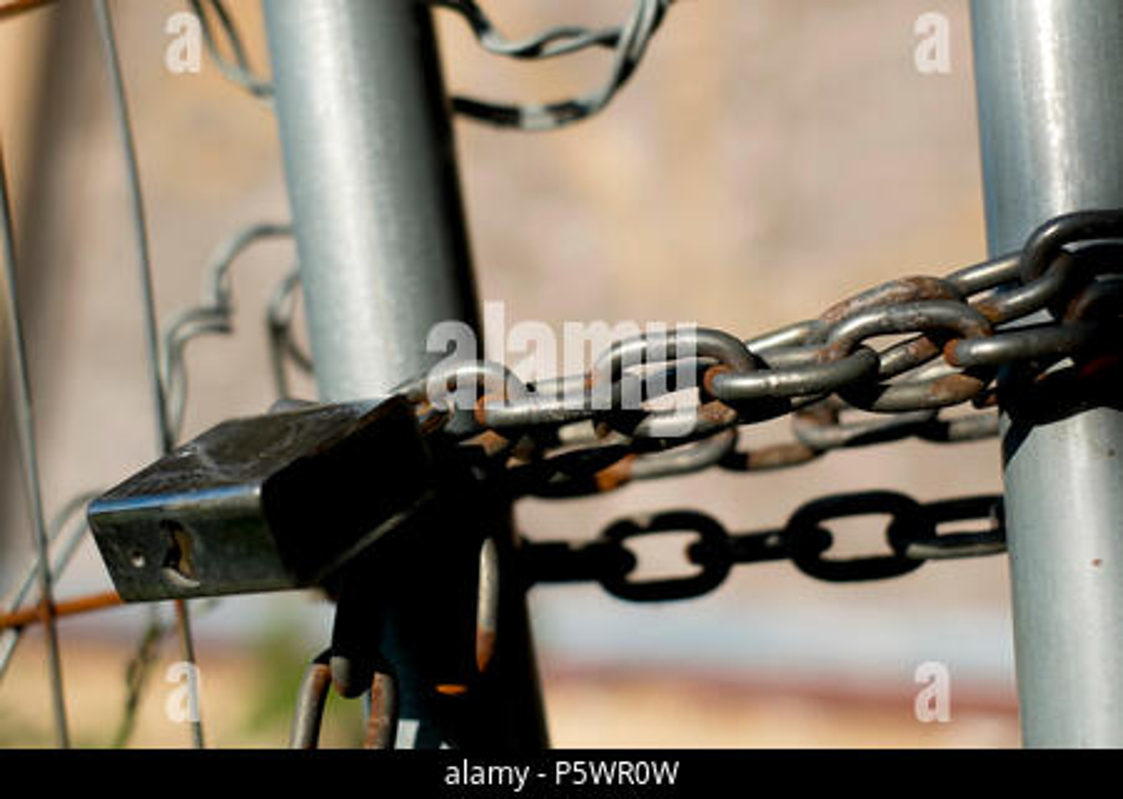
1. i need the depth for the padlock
about 35.5 cm
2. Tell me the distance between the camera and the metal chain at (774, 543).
about 44.9 cm
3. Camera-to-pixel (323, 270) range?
about 41.9 cm
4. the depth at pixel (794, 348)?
about 37.7 cm
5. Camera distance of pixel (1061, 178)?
about 37.5 cm
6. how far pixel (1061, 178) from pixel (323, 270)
about 16.5 cm
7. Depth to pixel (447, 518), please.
about 40.6 cm
